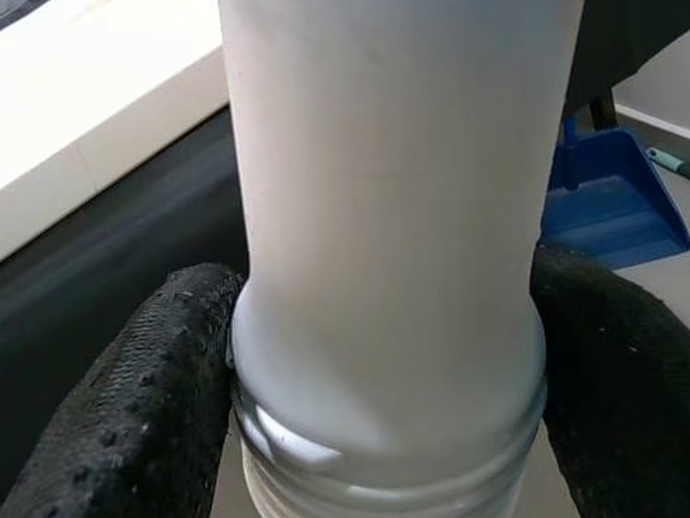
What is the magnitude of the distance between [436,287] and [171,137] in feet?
1.005

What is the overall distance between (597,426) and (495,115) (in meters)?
0.041

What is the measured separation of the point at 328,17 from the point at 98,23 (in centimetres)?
49.4

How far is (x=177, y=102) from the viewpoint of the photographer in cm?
32.6

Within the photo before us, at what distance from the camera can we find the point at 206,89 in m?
0.334

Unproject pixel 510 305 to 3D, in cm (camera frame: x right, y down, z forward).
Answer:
(2.0, 0.6, 7.0)

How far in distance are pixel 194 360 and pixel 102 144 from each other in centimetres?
27.5

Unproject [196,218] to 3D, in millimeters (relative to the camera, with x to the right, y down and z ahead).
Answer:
(-77, -21, 295)

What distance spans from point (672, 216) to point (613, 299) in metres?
1.012

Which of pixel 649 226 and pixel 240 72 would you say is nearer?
pixel 240 72

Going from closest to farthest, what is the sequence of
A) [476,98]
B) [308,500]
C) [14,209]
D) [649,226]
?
[476,98]
[308,500]
[14,209]
[649,226]

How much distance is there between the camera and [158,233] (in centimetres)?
28.9

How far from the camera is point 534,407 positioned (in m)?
0.076

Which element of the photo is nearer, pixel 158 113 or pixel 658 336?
pixel 658 336

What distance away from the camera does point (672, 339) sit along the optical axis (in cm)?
6.6

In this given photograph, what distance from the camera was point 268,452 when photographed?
7.6 cm

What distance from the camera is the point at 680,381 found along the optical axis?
0.062 metres

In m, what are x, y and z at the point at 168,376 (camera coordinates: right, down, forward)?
(-0.020, 0.013, 0.065)

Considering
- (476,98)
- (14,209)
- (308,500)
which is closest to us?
(476,98)

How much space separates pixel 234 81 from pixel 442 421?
0.047 metres

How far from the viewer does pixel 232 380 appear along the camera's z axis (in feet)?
0.260

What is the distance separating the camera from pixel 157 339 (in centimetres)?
6.9
